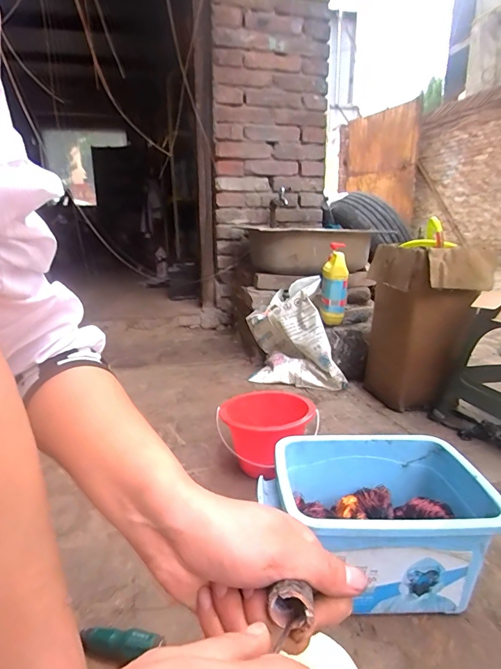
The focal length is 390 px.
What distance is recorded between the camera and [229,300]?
174.8 cm

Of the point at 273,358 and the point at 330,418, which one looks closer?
the point at 330,418

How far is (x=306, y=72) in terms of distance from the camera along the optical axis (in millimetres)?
1504

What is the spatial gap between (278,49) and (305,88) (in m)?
0.168

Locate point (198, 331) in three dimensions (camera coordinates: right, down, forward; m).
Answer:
(-0.238, -0.014, 1.784)

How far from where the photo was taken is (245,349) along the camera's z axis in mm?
1571

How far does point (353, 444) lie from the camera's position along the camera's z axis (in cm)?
59.3

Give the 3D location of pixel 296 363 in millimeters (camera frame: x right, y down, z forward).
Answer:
(146, 91, 1220)

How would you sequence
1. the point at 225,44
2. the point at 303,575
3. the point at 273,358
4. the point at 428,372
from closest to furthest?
the point at 303,575 < the point at 428,372 < the point at 273,358 < the point at 225,44

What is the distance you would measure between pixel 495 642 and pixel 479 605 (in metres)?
0.047

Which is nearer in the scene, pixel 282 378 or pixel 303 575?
pixel 303 575

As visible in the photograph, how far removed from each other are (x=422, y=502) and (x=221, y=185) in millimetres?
1422

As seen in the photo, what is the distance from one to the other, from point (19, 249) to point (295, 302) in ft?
3.366

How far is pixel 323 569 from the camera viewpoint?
8.48 inches

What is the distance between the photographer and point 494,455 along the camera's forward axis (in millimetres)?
819

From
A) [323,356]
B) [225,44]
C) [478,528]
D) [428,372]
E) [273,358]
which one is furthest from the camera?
[225,44]

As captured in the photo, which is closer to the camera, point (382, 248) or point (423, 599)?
point (423, 599)

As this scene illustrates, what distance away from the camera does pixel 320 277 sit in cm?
125.4

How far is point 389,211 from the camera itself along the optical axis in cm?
169.7

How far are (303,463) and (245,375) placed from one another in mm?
735

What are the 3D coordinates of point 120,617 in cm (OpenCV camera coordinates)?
(-16.2, 35.4, 47.2)

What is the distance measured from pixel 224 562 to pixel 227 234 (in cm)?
156.8

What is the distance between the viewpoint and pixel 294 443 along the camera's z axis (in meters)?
0.600
